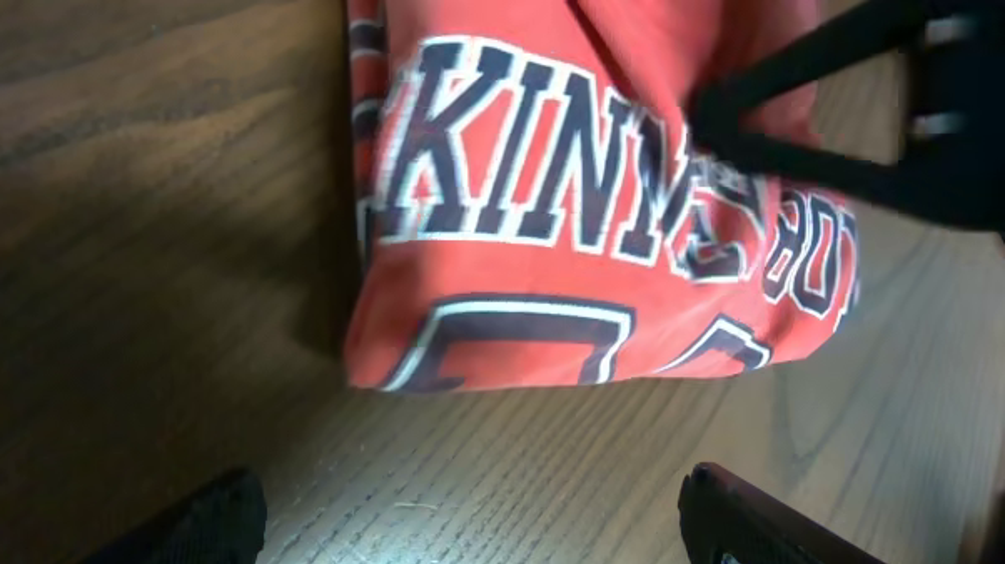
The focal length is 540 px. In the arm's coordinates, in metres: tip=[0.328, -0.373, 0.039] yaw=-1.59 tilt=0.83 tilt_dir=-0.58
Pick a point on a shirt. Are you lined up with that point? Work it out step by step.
Shirt: at (586, 217)
Going straight down, the gripper lands at: (377, 470)
Offset right in the picture ≈ 0.038 m
Offset up in the picture ≈ 0.062 m
Picture right, in the arm's axes = (cos(yaw), sin(yaw)) = (cos(-1.59), sin(-1.59)) = (-0.019, -1.000)
Picture up, in the arm's axes = (-sin(yaw), cos(yaw)) = (1.000, -0.019)
Move = offset right × picture right + offset up × picture up = 0.038 × (-0.019, -1.000) + 0.062 × (1.000, -0.019) = (0.061, -0.039) m
Goal = tip + move = (0.328, -0.373) + (0.061, -0.039) = (0.389, -0.412) m
Length of the move = √(0.061² + (-0.039)²) = 0.072 m
Lined up (within 0.02 m)? 0.072 ≥ 0.02, so no
